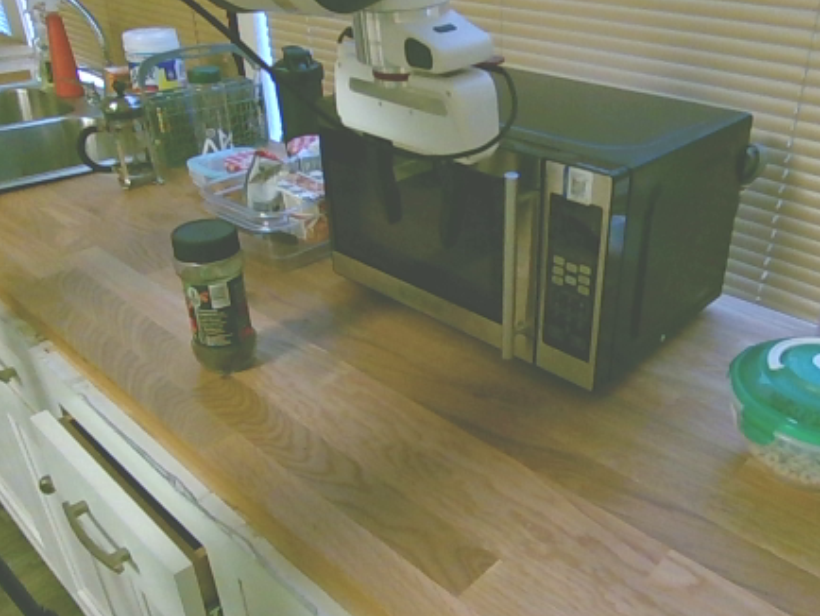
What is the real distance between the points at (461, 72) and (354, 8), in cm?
10.4
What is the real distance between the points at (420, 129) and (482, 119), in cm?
7.0
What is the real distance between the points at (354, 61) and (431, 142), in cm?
11.9
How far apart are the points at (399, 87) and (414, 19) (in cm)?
7.1
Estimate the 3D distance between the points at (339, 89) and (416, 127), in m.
0.117
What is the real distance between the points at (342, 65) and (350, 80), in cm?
1.5
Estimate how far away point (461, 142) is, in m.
0.644
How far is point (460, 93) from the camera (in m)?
0.617
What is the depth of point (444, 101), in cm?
64.4
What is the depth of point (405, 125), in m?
0.693
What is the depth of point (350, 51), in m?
0.715
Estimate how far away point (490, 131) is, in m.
0.646
